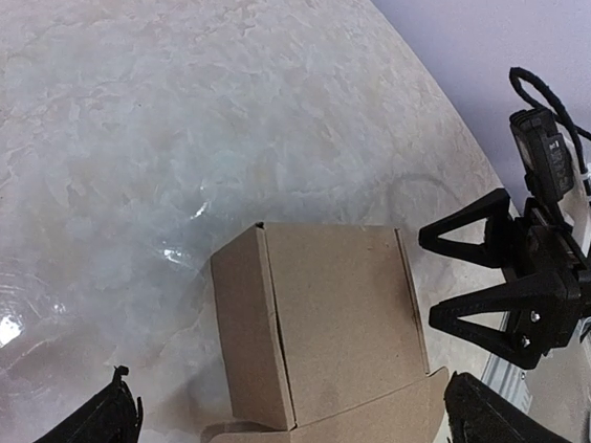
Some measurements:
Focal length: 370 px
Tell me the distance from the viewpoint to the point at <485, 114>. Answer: The depth is 564 mm.
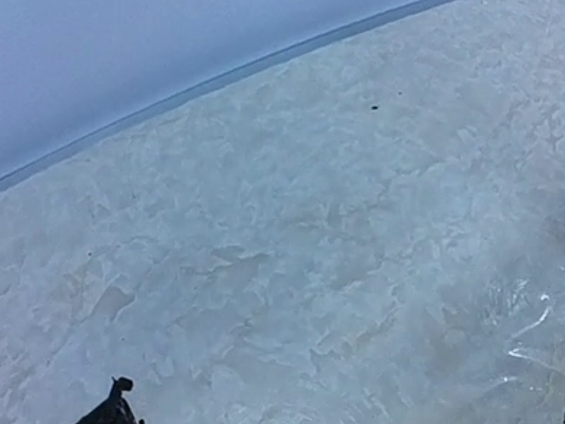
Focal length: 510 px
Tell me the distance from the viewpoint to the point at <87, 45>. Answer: The depth is 490 mm.
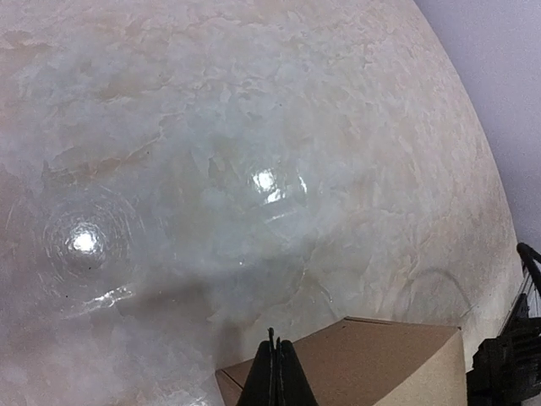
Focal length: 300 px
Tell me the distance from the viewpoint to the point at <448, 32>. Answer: The depth is 508 mm.
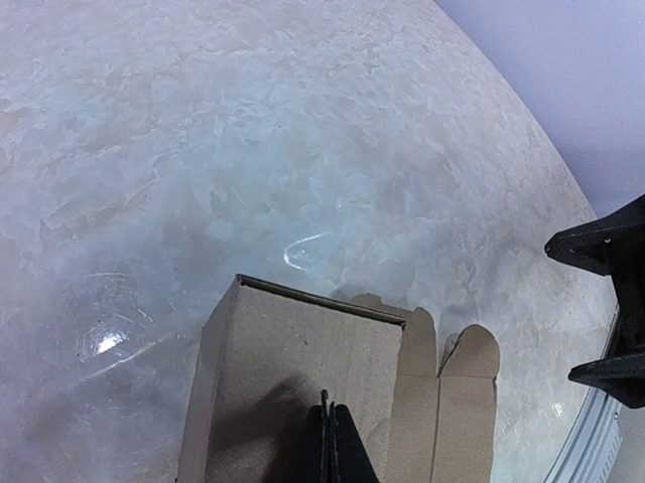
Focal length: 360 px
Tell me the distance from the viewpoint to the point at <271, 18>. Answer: The depth is 313 mm.
